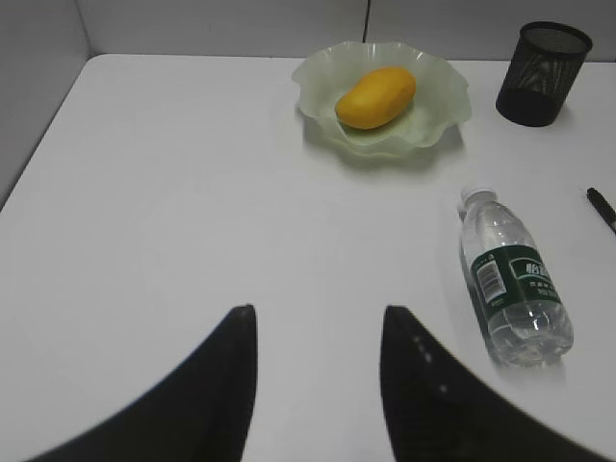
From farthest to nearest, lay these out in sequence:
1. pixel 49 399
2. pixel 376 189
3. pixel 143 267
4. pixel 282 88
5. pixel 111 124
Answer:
1. pixel 282 88
2. pixel 111 124
3. pixel 376 189
4. pixel 143 267
5. pixel 49 399

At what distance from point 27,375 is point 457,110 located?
49.1 cm

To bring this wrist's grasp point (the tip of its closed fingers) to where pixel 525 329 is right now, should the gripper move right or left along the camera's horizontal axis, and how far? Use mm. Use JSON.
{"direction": "right", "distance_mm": 158}

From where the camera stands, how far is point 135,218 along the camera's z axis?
0.47 m

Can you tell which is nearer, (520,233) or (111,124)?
(520,233)

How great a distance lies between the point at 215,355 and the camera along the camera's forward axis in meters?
0.09

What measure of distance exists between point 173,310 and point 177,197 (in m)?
0.14

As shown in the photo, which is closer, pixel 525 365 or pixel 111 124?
pixel 525 365

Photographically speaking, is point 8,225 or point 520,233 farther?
point 8,225

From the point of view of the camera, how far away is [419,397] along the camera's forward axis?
85mm

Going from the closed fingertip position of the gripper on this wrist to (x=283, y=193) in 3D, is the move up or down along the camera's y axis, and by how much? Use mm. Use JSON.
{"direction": "up", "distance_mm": 54}

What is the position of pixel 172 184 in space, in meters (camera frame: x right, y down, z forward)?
(-0.144, -0.032, 0.504)

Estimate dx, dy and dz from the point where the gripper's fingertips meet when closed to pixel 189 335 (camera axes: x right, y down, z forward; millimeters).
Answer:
(-98, 65, 261)

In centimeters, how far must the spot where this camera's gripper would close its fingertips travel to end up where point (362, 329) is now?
28.3

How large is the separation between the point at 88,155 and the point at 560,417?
20.18 inches

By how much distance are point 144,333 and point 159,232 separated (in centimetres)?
10.9

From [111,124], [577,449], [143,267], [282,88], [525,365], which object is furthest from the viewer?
[282,88]

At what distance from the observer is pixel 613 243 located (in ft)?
1.55

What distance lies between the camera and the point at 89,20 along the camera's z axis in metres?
0.65

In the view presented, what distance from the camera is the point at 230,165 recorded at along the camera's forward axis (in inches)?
20.88

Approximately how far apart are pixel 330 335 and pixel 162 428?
328 millimetres

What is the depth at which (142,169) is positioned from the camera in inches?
20.38

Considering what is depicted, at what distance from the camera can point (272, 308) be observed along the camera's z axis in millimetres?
403

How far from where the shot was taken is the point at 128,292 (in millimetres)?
408

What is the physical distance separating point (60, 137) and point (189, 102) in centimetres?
15.6

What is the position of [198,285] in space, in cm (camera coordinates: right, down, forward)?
(-9.6, 6.2, 41.5)

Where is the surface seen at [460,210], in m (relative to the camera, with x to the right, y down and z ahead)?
(0.159, -0.004, 0.496)
